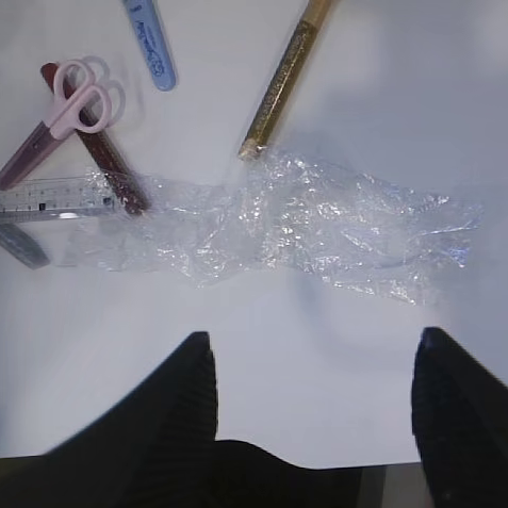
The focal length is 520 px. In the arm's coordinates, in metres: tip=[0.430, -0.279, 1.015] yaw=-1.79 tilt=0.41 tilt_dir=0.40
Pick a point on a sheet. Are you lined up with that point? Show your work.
Sheet: pixel (294, 228)
Spot straight below the gripper: (388, 241)
Gap right in the picture ≈ -0.064 m
Gap up in the picture ≈ 0.008 m
Picture right, in the arm's axes = (cos(yaw), sin(yaw)) = (cos(-1.79), sin(-1.79)) = (-0.217, -0.976)
Picture up, in the arm's axes = (-sin(yaw), cos(yaw)) = (0.976, -0.217)
Move = gap right × picture right + gap up × picture up = -0.064 × (-0.217, -0.976) + 0.008 × (0.976, -0.217) = (0.022, 0.061) m
Target = tip + move = (0.430, -0.279) + (0.022, 0.061) = (0.452, -0.218) m
Length of the move = √(0.022² + 0.061²) = 0.065 m
Lined up (within 0.02 m)? 0.065 ≥ 0.02, so no
